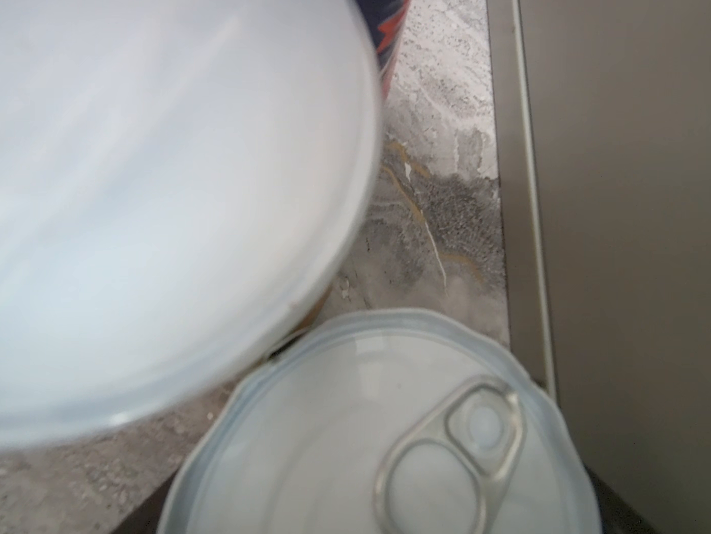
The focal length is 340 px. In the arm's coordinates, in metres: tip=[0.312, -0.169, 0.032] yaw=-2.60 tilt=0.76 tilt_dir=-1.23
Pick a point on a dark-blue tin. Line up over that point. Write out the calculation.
Dark-blue tin: pixel (389, 5)
Going straight down, the gripper lands at: (362, 438)
Error right in the picture ≈ -0.005 m (as if seen from straight overhead; perspective puts the point's pixel right of the landing spot)
Error up in the picture ≈ 0.097 m
Picture right, in the arm's axes = (cos(yaw), sin(yaw)) = (cos(-2.60), sin(-2.60)) = (-0.857, -0.516)
Picture up, in the arm's axes = (-sin(yaw), cos(yaw)) = (0.516, -0.857)
Move = error right × picture right + error up × picture up = -0.005 × (-0.857, -0.516) + 0.097 × (0.516, -0.857) = (0.054, -0.081) m
New position = tip + move = (0.312, -0.169) + (0.054, -0.081) = (0.366, -0.250) m
Distance to move = √(0.054² + (-0.081)²) = 0.097 m
Lined up already (within 0.02 m)? 0.097 ≥ 0.02, so no
